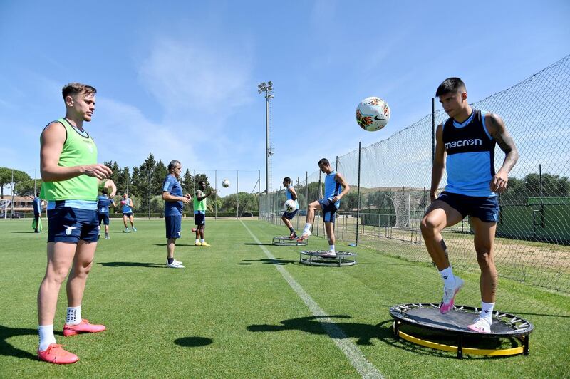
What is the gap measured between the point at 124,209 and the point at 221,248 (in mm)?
10069

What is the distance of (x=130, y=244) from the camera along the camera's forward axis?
12250 millimetres

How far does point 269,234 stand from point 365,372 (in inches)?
581

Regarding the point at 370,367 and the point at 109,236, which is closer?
the point at 370,367

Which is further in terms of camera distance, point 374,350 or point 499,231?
point 499,231

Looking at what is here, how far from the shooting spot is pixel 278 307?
4305mm

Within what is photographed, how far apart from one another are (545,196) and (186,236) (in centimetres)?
1308

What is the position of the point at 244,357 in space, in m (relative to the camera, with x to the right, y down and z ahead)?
(-0.32, 1.30, 2.83)

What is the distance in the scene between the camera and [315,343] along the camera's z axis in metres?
3.12

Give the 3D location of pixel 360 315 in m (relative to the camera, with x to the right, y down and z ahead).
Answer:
(0.82, 1.38, 3.98)

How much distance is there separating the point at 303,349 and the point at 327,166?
5.49 m

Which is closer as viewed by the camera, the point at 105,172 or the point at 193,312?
the point at 105,172

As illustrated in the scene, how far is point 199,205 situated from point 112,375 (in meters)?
9.35

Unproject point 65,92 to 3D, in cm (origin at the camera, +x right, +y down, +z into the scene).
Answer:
(-187, -82, 312)

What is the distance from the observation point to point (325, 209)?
8023 mm

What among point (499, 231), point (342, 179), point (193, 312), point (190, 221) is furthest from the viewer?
point (190, 221)

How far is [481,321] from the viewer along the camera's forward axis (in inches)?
122

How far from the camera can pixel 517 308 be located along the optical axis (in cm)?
443

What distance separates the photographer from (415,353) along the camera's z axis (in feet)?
9.55

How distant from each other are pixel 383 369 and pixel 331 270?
438 centimetres

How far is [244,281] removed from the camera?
5938 millimetres

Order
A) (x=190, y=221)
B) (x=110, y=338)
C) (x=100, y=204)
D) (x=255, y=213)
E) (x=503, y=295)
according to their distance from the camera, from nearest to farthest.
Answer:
(x=110, y=338) → (x=503, y=295) → (x=100, y=204) → (x=190, y=221) → (x=255, y=213)

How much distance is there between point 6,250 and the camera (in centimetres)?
1051
